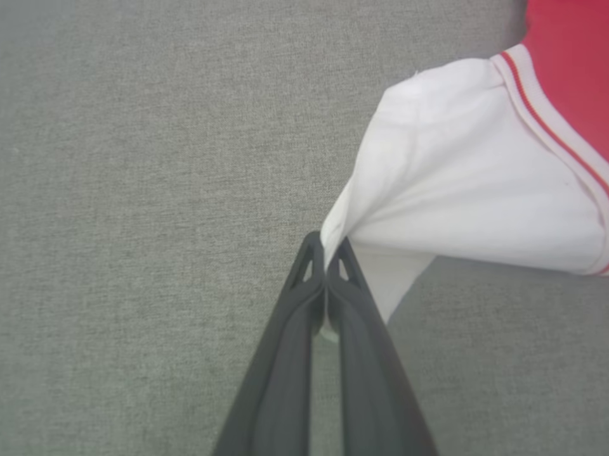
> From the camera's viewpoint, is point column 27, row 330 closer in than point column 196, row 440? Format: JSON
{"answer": false}
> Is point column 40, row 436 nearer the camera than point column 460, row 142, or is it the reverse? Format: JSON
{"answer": "point column 460, row 142"}
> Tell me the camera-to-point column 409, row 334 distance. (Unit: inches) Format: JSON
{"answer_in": 5.3}
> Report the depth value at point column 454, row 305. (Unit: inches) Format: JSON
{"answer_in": 5.3}
